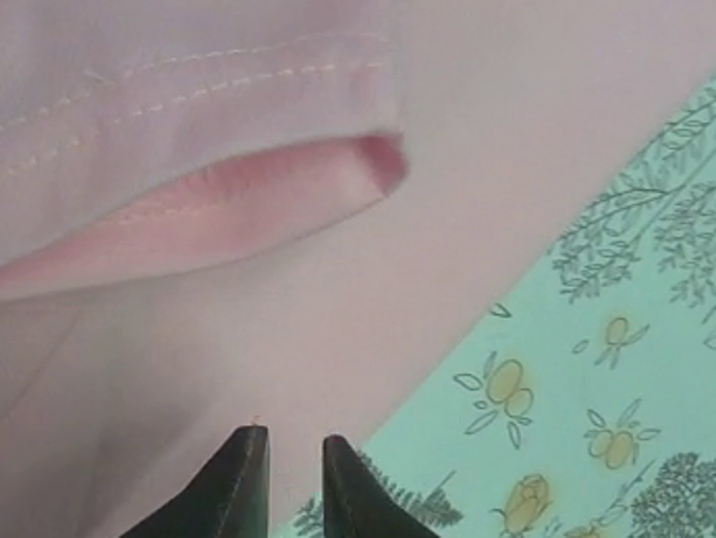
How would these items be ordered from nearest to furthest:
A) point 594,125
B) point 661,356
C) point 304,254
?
point 304,254, point 594,125, point 661,356

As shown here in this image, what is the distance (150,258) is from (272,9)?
1.79 inches

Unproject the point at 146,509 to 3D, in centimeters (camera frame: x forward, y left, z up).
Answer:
(16.8, 4.5, -5.1)

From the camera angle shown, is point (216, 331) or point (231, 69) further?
point (216, 331)

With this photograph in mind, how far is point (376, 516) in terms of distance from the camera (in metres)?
0.098

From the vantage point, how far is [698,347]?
268 mm

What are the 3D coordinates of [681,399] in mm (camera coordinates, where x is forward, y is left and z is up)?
(270, -105, -43)

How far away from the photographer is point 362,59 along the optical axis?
13.3cm

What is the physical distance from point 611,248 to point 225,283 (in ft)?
0.389

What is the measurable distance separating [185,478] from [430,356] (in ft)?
0.228

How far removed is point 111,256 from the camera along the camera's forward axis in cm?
13.3

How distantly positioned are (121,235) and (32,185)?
0.017 metres

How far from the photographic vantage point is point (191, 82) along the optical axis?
0.417 ft

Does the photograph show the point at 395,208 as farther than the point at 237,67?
Yes

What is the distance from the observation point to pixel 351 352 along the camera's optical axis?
0.626 ft

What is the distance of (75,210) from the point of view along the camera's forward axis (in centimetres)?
12.2

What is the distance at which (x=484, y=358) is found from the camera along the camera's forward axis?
0.714 feet

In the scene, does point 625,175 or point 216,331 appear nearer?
point 216,331

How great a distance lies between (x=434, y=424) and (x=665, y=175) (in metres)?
0.097

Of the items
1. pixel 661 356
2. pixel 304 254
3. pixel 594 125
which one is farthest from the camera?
pixel 661 356

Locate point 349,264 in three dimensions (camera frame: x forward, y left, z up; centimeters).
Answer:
(18.5, 0.2, 0.1)

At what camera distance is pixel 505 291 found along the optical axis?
0.708 ft

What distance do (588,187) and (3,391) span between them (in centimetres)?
15.5
